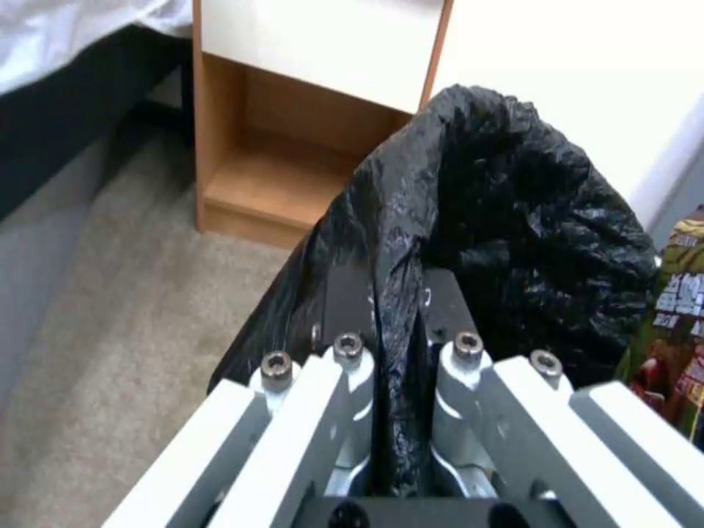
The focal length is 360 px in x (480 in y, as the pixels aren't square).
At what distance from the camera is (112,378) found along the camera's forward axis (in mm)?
504

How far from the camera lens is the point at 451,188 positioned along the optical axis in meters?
0.160

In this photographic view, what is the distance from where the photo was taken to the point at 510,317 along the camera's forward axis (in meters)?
0.195

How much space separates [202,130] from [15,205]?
31.2cm

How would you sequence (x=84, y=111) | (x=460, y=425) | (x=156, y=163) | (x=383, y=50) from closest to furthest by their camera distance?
(x=460, y=425)
(x=84, y=111)
(x=383, y=50)
(x=156, y=163)

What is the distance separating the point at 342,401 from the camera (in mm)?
84

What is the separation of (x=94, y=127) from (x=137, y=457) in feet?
1.114

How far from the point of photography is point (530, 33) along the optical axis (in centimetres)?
81.0

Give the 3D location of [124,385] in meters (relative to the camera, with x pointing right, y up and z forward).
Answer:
(-0.317, -0.128, 0.500)

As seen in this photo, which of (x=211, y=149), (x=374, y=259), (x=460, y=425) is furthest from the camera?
(x=211, y=149)

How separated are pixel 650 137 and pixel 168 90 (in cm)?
122.6

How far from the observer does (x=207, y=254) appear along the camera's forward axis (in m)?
0.692

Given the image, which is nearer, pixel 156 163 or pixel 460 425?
pixel 460 425

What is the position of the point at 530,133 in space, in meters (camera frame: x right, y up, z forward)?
(0.079, 0.043, 0.158)

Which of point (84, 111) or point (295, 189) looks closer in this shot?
point (84, 111)

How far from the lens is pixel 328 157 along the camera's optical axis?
91.5 centimetres

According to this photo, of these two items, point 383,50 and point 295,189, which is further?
point 295,189

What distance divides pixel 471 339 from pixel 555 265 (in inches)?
4.42

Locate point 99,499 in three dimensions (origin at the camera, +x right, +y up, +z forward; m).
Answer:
(-0.291, -0.205, 0.413)

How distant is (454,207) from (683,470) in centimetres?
11.4

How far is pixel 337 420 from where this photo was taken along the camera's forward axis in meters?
0.082

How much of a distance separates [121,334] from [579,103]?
1.033 m

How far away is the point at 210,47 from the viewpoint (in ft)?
1.884
